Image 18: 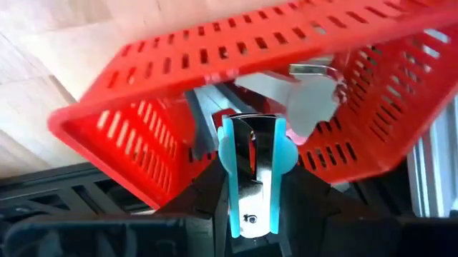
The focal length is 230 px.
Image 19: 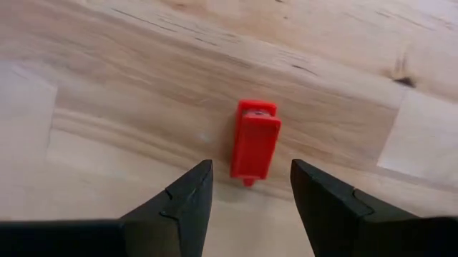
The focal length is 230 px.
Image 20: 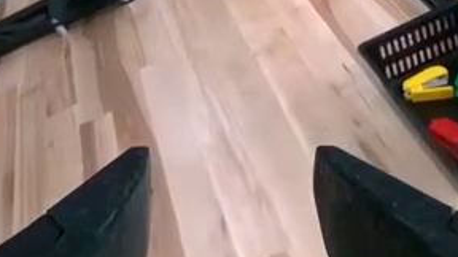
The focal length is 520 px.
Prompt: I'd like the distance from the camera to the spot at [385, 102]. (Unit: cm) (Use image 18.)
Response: That's 12.5 cm.

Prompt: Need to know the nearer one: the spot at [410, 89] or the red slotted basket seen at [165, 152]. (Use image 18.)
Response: Pretty sure it's the spot at [410, 89].

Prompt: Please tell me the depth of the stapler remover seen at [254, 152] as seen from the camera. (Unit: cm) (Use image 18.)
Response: Around 8.5 cm.

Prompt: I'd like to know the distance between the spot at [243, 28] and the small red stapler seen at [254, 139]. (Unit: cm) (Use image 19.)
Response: Roughly 5.7 cm in a straight line.

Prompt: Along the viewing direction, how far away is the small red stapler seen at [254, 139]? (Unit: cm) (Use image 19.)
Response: 11.3 cm from the camera.

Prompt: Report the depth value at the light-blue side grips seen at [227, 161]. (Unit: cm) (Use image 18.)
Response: The depth is 8.3 cm.

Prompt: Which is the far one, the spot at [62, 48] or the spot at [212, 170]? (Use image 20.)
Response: The spot at [62, 48] sits farther back.

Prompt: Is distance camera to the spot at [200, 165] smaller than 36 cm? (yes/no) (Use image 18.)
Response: yes

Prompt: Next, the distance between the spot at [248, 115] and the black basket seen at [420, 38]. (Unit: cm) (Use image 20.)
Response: ~17.8 cm

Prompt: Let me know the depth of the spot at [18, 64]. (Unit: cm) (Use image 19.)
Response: Close to 11.1 cm.

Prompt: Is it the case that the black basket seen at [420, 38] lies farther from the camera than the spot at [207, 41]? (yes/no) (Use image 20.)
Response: no

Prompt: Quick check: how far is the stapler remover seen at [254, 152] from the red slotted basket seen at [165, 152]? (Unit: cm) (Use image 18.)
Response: 8.7 cm

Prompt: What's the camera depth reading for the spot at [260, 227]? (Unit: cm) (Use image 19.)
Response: 13.6 cm.

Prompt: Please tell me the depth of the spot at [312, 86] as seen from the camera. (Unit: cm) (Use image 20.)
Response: That's 52.9 cm.

